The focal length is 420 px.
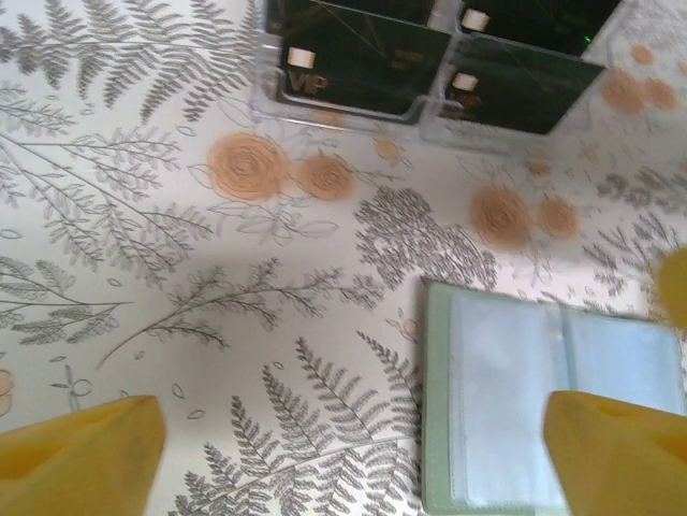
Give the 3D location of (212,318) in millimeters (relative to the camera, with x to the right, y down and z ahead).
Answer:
(-61, 27, 187)

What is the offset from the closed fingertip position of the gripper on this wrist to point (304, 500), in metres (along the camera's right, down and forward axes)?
(-0.020, 0.066, 0.079)

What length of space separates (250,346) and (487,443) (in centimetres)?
12.1

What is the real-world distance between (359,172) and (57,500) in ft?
0.639

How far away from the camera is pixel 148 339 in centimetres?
17.8

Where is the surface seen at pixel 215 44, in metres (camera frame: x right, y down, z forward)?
(-0.075, -0.121, 0.235)

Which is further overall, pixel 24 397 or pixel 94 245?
pixel 94 245

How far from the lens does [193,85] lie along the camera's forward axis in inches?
8.79

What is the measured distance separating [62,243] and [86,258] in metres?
0.012

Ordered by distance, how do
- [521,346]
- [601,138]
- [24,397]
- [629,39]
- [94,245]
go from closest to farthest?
[24,397] < [94,245] < [521,346] < [601,138] < [629,39]

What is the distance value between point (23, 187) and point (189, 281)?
0.084 m

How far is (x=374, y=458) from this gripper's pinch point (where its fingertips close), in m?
0.107

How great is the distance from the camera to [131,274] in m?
0.184

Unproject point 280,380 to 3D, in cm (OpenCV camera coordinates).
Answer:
(-3.0, 5.4, 18.6)

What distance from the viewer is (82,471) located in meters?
0.071

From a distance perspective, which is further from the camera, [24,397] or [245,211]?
[245,211]

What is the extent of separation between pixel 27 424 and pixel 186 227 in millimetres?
135

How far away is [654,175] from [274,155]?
26.9 cm

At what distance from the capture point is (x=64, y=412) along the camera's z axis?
161 millimetres

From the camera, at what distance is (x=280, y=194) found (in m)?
0.216

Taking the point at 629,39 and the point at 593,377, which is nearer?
the point at 593,377

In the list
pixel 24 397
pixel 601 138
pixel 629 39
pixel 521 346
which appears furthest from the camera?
pixel 629 39

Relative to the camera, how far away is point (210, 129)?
217 millimetres

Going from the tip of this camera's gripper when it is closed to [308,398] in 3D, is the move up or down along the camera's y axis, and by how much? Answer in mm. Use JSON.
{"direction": "down", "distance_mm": 28}

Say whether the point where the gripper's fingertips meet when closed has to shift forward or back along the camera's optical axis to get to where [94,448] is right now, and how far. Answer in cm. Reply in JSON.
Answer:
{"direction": "back", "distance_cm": 1.9}

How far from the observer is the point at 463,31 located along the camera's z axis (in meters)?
0.228

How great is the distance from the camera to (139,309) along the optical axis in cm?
18.0
